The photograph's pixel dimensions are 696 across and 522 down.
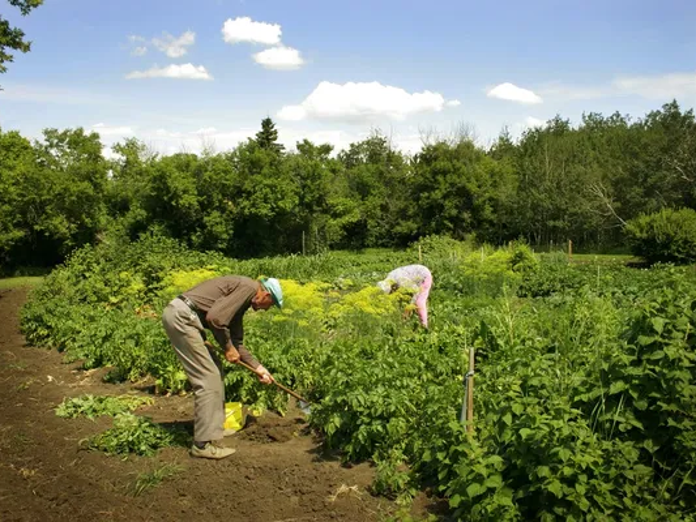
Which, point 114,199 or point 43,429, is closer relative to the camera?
point 43,429

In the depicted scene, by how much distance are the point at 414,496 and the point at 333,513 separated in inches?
25.7

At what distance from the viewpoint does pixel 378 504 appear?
4972 millimetres

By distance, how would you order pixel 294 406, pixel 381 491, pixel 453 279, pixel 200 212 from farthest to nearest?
pixel 200 212
pixel 453 279
pixel 294 406
pixel 381 491

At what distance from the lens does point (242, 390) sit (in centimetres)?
699

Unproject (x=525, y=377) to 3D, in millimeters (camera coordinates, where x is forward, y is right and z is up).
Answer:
(4554, 1315, -865)

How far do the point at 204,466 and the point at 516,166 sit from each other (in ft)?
144

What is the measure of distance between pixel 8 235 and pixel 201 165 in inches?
416

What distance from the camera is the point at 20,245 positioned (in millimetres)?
33321

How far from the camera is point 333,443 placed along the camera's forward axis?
20.0ft

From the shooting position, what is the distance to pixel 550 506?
12.7 feet

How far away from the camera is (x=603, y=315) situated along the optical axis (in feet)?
19.7

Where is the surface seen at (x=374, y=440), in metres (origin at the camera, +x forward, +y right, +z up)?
(5.64, 0.24, -1.64)

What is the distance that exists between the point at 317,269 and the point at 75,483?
1842 cm

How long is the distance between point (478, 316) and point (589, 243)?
32.4 metres

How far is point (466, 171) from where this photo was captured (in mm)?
38864

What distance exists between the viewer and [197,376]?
606 cm

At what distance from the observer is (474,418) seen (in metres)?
5.19

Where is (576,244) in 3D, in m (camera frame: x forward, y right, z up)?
(39.53, 14.72, 1.05)

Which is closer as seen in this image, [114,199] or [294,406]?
[294,406]

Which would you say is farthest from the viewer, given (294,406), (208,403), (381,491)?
(294,406)

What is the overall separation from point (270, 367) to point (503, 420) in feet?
12.0

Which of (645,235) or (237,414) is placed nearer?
(237,414)
